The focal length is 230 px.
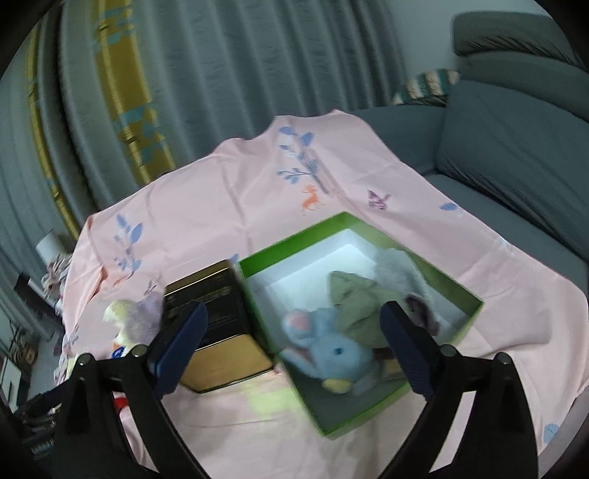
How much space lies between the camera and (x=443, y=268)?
31.1 cm

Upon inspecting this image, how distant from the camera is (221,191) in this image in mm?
565

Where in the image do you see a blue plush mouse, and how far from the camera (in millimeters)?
[328,350], 197 millimeters

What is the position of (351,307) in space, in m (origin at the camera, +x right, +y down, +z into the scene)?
(0.049, 0.058, 0.191)

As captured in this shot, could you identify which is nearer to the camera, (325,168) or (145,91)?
(325,168)

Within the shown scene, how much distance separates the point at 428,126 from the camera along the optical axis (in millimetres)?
618

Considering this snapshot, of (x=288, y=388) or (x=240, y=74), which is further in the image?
(x=240, y=74)

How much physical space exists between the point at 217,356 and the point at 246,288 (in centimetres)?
9.7

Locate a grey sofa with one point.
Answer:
(515, 140)

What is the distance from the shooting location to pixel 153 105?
72.9cm

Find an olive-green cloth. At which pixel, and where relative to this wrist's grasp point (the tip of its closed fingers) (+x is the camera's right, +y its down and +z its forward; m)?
[353,302], offset (0.050, 0.018, 0.064)

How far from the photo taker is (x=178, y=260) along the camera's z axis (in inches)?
20.78

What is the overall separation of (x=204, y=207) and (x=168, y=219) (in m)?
0.115

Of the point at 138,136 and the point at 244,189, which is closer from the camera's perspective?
the point at 244,189

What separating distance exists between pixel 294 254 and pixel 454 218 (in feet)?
1.135

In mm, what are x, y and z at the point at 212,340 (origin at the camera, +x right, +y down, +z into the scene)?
(-85, 100, 204)

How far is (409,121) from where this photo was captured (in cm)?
63.1

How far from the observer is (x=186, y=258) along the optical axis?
523mm

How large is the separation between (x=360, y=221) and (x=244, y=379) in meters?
0.282

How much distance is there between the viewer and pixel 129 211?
0.539m
